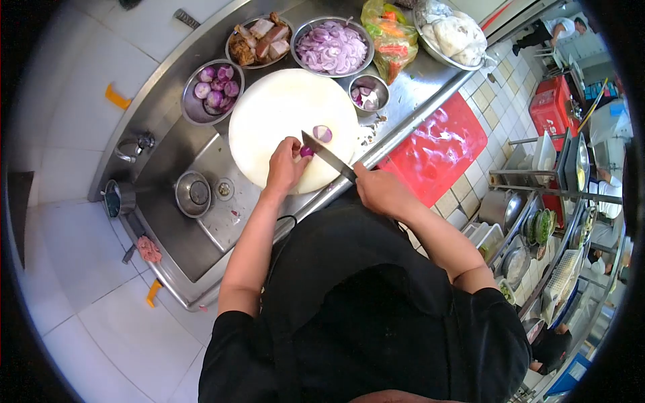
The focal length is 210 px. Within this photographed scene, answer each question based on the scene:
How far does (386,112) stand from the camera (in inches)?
24.61

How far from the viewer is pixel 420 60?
59.8 cm

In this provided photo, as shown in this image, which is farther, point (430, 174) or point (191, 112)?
point (430, 174)

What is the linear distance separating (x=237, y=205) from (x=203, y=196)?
8.14 inches

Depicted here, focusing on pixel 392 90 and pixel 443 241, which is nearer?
pixel 443 241

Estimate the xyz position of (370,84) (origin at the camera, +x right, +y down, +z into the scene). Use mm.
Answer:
(153, -345, 598)

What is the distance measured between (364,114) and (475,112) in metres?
1.588

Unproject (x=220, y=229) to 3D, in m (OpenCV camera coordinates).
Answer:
(-0.545, 0.206, 0.993)

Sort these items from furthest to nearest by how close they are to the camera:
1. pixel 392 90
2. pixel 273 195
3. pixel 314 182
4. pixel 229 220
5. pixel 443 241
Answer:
pixel 229 220
pixel 392 90
pixel 314 182
pixel 273 195
pixel 443 241

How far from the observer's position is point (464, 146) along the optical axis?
885mm

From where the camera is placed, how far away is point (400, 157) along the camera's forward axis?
0.889m

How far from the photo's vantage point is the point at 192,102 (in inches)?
21.77

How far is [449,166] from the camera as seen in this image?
2.914 ft

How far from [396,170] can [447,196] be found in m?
0.896

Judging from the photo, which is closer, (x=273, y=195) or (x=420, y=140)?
(x=273, y=195)

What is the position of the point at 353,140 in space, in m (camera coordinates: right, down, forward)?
(0.083, -0.138, 0.561)

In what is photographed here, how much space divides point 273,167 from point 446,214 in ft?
5.039

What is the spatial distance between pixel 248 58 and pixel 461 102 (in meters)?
1.052

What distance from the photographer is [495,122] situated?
146.3 cm

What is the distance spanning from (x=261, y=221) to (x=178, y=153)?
72.1 cm

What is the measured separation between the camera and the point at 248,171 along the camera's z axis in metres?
0.547

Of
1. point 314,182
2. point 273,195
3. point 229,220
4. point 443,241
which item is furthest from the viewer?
point 229,220

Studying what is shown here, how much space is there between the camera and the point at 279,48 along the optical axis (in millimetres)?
489
